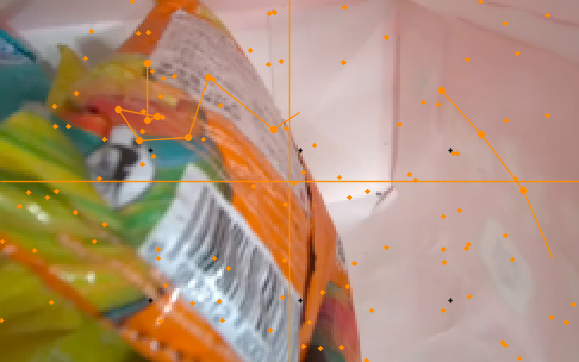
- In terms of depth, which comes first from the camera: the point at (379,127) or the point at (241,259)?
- the point at (241,259)
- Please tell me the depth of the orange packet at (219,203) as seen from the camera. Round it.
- 0.07 m
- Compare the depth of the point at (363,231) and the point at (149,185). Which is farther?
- the point at (363,231)
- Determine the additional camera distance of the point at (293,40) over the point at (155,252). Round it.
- 0.16 m
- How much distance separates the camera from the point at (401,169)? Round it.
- 0.27 m
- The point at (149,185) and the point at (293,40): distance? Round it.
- 0.18 m
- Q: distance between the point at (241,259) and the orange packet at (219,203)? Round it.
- 0.01 m
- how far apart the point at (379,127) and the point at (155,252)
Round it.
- 0.21 m
